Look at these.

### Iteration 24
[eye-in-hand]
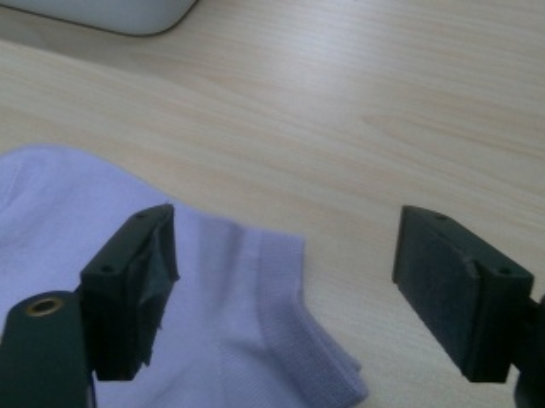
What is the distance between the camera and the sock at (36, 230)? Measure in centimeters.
15.3 cm

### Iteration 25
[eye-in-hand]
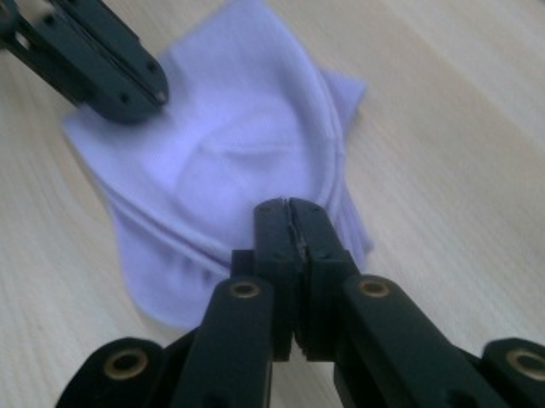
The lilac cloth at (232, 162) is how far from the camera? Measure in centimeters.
11.4 cm
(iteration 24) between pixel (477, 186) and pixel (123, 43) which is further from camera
Pixel (123, 43)
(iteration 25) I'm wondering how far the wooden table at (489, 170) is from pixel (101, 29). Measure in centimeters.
12.6 cm
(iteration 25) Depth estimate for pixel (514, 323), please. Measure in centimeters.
10.8 cm
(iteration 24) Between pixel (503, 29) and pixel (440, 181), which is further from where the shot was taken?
Pixel (503, 29)
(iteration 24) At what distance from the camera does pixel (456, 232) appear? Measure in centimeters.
8.4 cm
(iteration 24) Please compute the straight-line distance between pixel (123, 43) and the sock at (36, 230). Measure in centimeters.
14.0 cm
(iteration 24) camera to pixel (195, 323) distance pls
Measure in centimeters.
14.1 cm
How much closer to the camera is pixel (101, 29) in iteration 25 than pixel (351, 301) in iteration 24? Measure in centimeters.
4.9 cm
